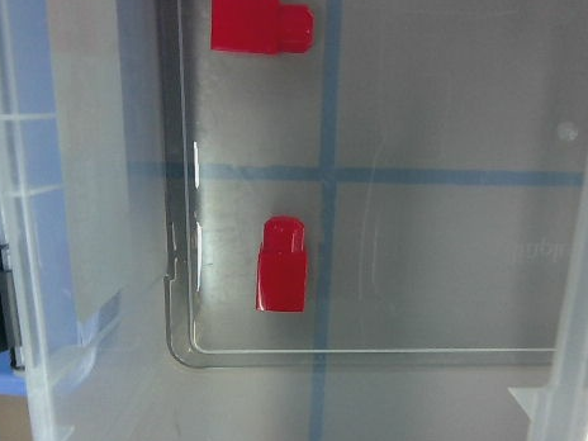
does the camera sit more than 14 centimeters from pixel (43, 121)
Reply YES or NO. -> YES.
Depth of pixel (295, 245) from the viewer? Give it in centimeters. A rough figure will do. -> 37 centimeters.
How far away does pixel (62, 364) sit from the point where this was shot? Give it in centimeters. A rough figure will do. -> 25 centimeters.
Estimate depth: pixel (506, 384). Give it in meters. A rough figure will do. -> 0.43 meters.
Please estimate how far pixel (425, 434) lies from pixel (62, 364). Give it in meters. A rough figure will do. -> 0.29 meters.
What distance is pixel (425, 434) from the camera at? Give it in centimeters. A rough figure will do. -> 43 centimeters.
